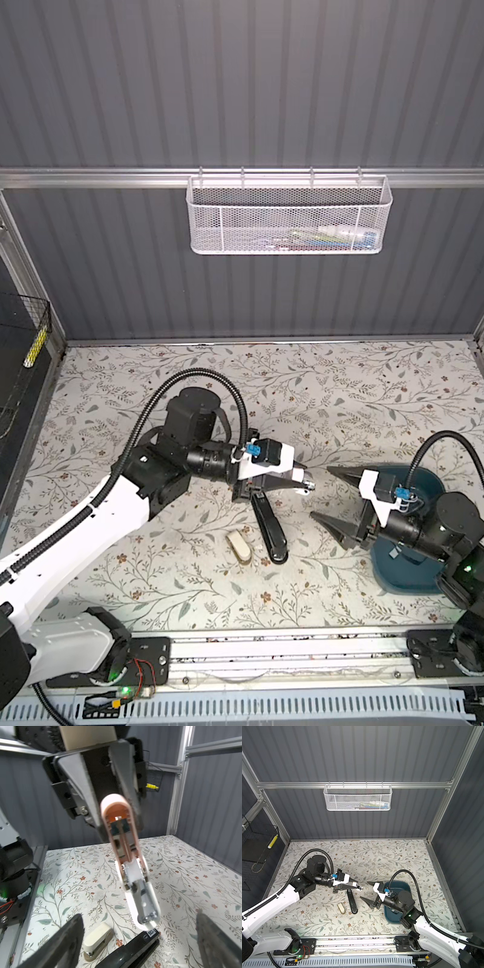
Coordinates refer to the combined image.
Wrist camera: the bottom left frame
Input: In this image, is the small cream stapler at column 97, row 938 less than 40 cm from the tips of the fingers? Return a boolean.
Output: true
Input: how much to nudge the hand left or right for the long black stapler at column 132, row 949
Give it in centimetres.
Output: 1.3 cm to the left
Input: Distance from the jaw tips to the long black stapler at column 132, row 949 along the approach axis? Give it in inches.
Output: 2.9 in
